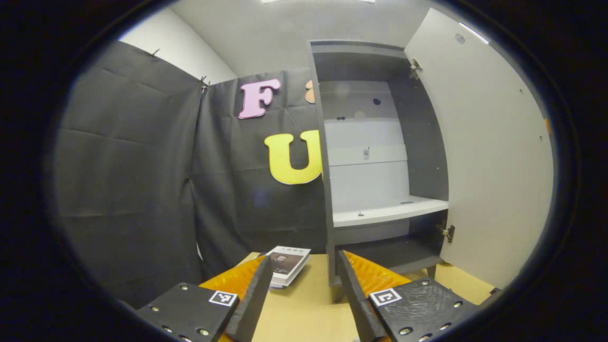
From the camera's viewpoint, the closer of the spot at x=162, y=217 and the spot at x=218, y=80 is the spot at x=162, y=217.
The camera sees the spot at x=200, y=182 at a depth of 1.025 meters.
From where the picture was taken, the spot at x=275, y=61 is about 2.350 meters away.
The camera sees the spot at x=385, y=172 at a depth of 0.697 meters.
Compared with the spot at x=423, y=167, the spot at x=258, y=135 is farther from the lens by 0.527 meters.
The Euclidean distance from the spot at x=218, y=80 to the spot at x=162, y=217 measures 2.390 meters.
